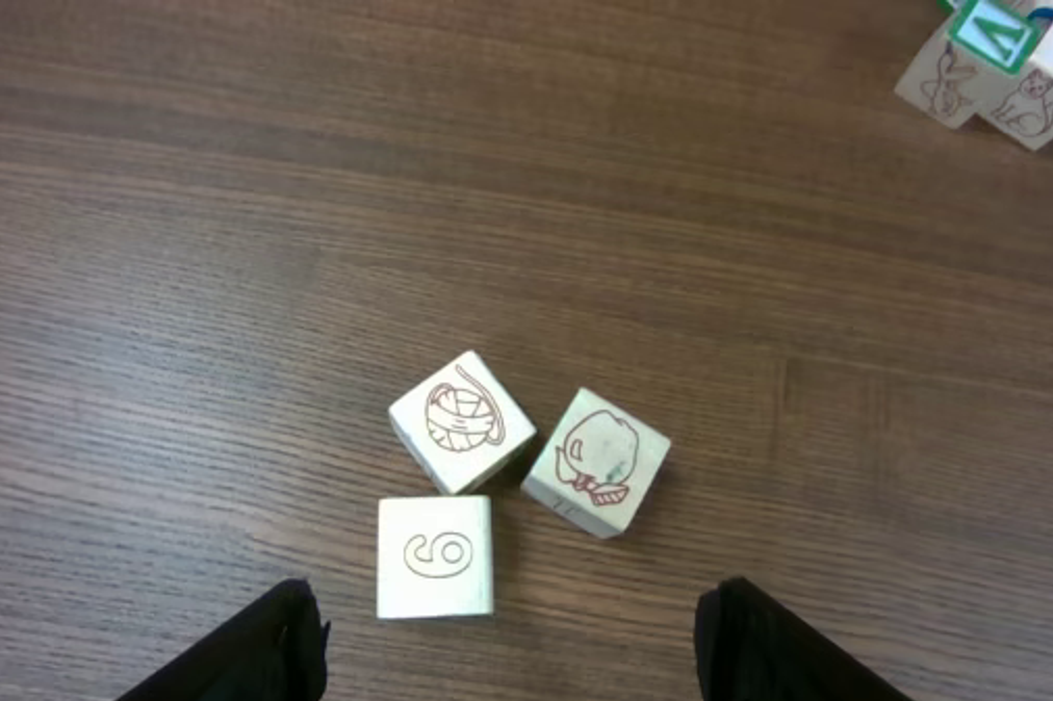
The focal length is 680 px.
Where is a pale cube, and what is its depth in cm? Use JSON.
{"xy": [433, 529], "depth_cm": 17.4}
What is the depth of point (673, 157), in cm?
24.9
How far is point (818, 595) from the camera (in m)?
0.207
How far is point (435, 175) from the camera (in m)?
0.238
